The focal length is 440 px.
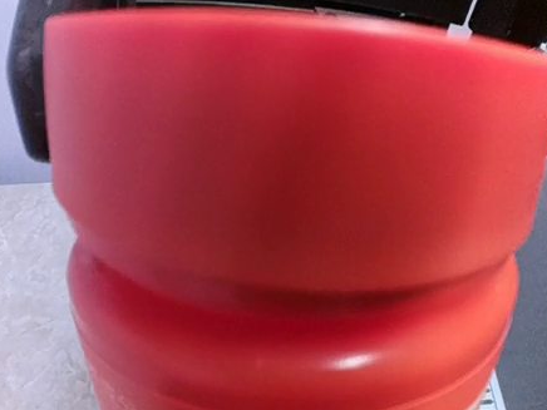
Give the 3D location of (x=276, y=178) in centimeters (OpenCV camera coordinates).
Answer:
(0.0, -0.2, 3.8)

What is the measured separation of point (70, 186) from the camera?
4.7 centimetres

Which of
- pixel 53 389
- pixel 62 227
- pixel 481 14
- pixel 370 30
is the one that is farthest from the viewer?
pixel 62 227

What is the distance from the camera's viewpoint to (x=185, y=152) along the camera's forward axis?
3.8 centimetres

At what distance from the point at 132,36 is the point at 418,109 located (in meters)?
0.03

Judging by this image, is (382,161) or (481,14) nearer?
(382,161)

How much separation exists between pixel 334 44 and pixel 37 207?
0.70 meters

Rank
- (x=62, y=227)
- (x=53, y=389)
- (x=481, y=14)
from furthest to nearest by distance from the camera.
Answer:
(x=62, y=227) → (x=53, y=389) → (x=481, y=14)

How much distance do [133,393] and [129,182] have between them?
0.087ft

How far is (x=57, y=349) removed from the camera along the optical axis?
381mm

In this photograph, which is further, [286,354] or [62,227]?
[62,227]

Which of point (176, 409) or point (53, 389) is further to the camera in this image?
point (53, 389)

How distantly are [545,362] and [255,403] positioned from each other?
0.38m

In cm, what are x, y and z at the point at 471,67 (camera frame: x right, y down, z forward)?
(1.8, -1.2, 3.6)

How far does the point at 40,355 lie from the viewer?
37.4 cm

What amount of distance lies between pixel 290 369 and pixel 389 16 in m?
0.11

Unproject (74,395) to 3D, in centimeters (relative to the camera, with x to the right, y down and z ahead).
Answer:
(-17.3, 16.5, 33.4)

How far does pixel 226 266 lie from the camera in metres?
0.04

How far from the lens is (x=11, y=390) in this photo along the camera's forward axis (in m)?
0.34

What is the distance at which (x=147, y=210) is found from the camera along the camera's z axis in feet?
0.14

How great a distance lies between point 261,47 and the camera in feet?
0.11

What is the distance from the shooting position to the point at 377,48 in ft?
0.11
